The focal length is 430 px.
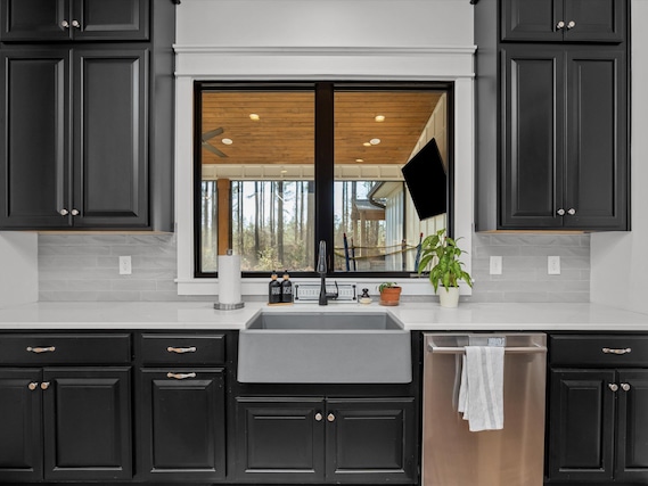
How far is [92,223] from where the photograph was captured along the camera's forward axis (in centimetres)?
229

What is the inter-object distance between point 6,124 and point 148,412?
1.68 m

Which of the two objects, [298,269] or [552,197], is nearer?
[552,197]

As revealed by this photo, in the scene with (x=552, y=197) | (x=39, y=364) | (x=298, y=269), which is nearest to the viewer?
(x=39, y=364)

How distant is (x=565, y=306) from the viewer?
251 cm

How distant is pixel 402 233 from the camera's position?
9.36 ft

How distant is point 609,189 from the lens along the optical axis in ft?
7.56

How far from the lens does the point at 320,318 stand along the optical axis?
2.41m

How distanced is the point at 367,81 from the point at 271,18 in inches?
27.4

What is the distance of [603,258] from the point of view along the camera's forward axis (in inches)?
101

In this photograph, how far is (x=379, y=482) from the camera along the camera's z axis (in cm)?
195

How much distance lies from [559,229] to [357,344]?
132 cm

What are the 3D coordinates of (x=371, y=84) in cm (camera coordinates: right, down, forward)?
(30, -100, 270)

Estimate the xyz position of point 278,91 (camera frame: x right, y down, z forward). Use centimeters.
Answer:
(-29, -97, 274)

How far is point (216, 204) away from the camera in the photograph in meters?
2.85

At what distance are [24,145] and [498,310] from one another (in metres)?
2.70

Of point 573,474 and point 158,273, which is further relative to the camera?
point 158,273

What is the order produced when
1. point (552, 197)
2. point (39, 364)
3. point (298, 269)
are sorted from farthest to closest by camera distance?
point (298, 269), point (552, 197), point (39, 364)

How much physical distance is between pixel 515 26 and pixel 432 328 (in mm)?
1669

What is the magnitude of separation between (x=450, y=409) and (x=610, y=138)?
5.51ft

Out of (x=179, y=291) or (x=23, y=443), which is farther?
(x=179, y=291)

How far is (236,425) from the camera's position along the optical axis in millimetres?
1954

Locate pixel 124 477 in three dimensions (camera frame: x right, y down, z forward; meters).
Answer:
(-0.92, 1.08, 1.96)
